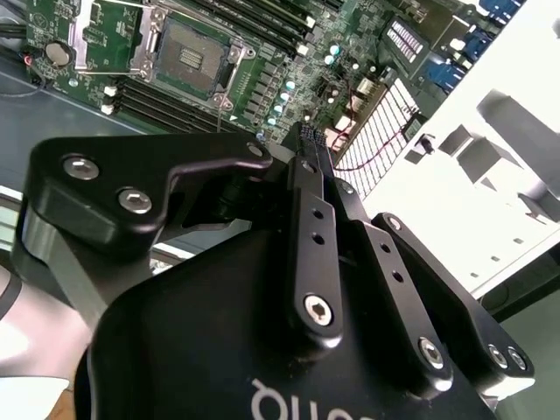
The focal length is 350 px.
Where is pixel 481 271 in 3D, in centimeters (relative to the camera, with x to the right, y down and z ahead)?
(29.9, 9.2, 50.6)

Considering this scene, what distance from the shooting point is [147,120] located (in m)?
0.357

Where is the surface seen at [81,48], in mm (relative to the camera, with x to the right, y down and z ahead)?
(-152, -124, 265)

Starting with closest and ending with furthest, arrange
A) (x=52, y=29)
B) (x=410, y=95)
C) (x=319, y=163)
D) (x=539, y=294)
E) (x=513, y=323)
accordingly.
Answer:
(x=319, y=163) → (x=410, y=95) → (x=52, y=29) → (x=539, y=294) → (x=513, y=323)

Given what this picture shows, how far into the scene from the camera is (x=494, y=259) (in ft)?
1.606

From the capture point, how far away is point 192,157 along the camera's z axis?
9.7 cm

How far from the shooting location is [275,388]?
6.1 centimetres

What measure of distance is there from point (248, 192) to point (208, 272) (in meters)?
0.045

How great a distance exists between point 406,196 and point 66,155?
40.6 cm

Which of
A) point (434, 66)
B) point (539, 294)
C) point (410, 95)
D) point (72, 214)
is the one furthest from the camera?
point (539, 294)

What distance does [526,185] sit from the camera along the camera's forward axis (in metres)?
0.402

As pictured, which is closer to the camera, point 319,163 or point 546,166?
point 319,163

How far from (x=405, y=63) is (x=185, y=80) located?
20.0 cm

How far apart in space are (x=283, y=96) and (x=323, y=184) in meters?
0.214

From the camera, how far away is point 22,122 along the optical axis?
0.980 ft

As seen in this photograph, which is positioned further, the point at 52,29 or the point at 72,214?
the point at 52,29

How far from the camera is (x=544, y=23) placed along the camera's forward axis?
155 mm

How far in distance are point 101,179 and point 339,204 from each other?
77 mm

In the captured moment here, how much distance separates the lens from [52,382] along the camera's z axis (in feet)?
1.257

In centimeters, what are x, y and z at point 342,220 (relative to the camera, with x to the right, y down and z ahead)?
(2.2, 0.4, 11.7)

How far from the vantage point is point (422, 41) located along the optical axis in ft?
0.715

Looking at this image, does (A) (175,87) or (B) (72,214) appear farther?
(A) (175,87)

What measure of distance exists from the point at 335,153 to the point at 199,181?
0.854 ft
